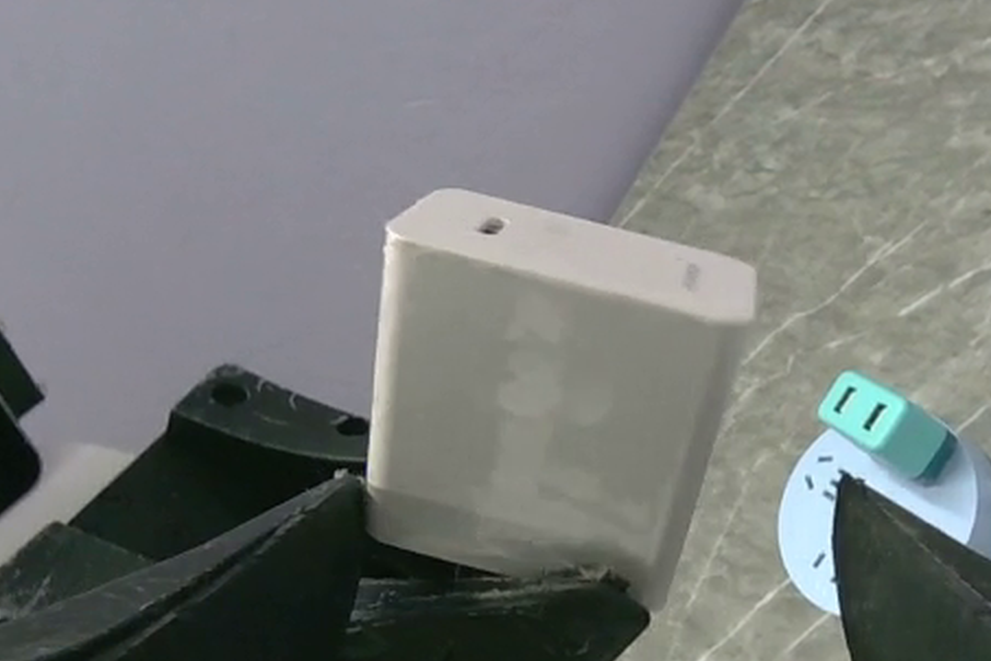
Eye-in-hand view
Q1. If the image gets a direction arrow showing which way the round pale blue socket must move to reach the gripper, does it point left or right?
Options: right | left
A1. left

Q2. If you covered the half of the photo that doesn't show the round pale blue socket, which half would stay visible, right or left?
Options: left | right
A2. right

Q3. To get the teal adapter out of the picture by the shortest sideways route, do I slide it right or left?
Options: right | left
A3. right

